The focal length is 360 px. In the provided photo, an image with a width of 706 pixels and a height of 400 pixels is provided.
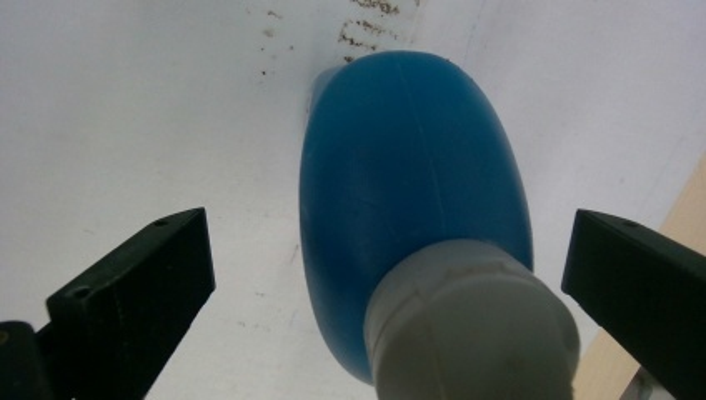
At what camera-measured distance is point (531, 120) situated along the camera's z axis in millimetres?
240

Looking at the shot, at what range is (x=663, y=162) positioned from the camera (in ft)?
0.852

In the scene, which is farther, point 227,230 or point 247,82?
point 227,230

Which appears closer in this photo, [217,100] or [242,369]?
[217,100]

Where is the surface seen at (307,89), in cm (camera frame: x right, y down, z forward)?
(-2.7, -6.6, 21.8)

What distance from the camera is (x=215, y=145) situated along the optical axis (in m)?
0.221

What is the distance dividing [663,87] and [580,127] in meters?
0.061

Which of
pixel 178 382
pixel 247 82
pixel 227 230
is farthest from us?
pixel 178 382

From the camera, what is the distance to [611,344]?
307 millimetres

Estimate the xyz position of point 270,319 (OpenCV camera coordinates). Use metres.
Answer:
(-0.059, 0.086, 0.261)

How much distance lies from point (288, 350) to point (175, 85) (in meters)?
0.197

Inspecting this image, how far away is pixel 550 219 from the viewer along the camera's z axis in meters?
0.263

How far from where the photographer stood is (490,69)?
0.746 feet

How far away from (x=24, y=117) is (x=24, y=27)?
0.048 meters

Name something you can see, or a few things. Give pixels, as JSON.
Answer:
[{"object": "white screw cap", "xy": [472, 329]}]

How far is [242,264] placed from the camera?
24.6cm

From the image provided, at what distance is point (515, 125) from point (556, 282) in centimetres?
13.1

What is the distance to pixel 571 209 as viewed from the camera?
263mm
